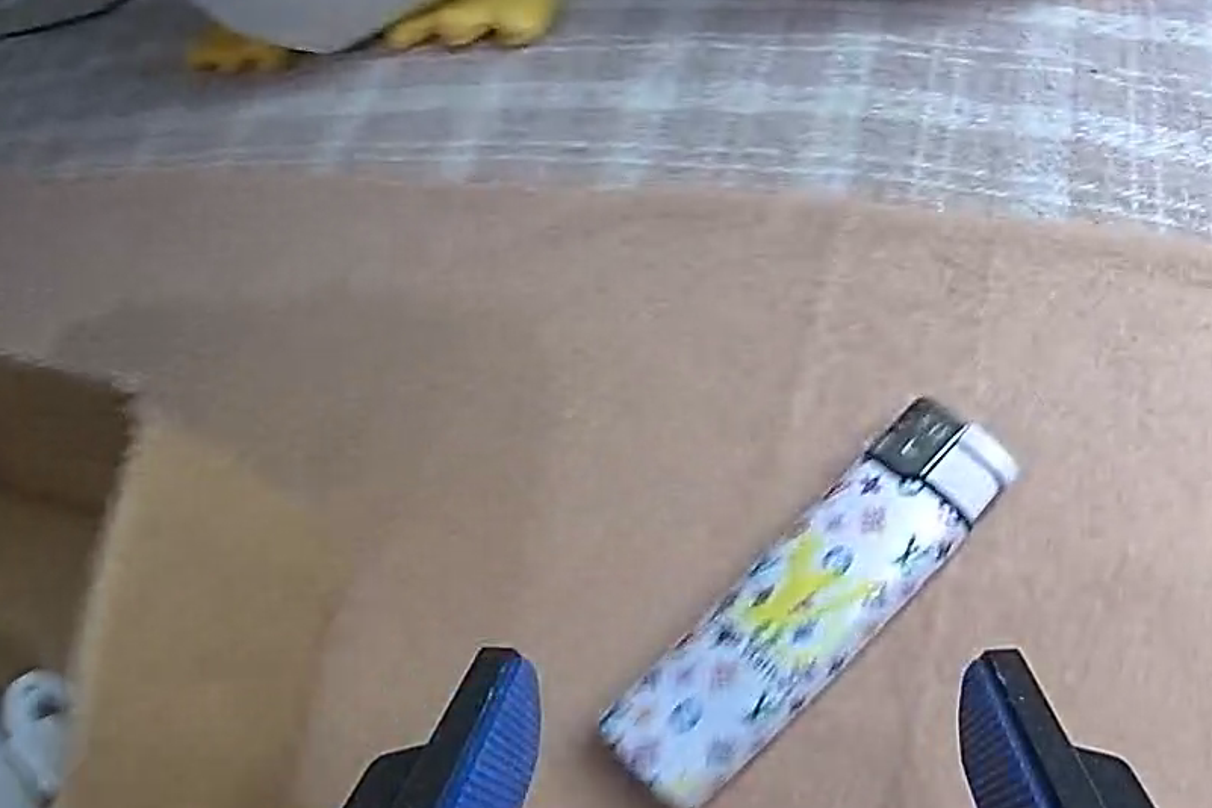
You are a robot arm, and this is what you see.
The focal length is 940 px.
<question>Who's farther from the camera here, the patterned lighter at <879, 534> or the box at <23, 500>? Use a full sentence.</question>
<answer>Between the patterned lighter at <879, 534> and the box at <23, 500>, the object deeper in the scene is the box.</answer>
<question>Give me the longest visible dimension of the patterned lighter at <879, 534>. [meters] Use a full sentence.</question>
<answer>Taking its longest dimension, the patterned lighter at <879, 534> measures about 0.083 meters.</answer>
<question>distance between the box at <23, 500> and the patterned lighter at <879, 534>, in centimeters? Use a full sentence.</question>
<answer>The straight-line distance between the box at <23, 500> and the patterned lighter at <879, 534> is 22.9 centimeters.</answer>
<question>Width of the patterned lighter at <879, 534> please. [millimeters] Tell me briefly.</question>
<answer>For the patterned lighter at <879, 534>, the width is 23 millimeters.</answer>
